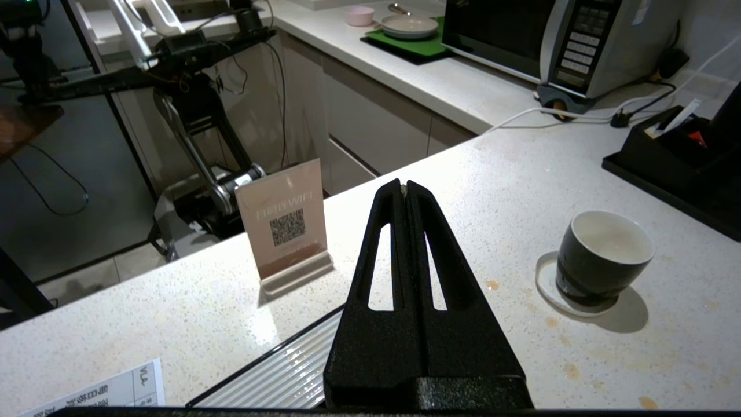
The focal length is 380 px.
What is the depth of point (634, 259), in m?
0.44
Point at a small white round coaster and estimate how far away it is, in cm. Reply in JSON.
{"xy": [546, 267], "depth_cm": 51.9}
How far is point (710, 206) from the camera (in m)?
0.62
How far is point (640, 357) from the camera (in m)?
0.43
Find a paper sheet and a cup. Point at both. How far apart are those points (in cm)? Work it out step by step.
Paper sheet: pixel (135, 388), depth ~ 38.4 cm
Cup: pixel (603, 268), depth ~ 41.4 cm
Difference in the image plane ~ 51.3 cm
Depth difference = 41.4 - 38.4 = 3.0 cm
Straight-line distance = sqrt(difference in the image plane**2 + depth difference**2) = sqrt(51.3**2 + 3.0**2) = 51.4 cm
